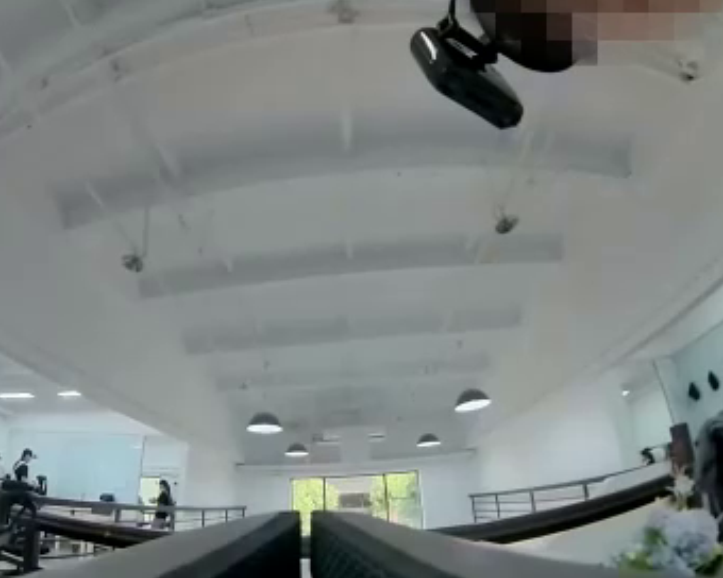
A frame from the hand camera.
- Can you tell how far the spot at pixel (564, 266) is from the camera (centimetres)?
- 432.6 centimetres
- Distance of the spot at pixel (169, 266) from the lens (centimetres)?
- 347.9 centimetres
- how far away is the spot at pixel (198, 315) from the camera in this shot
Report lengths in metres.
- 4.277 metres
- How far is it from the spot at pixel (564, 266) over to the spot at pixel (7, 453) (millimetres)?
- 9940 millimetres
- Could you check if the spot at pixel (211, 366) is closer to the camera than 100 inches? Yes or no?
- No
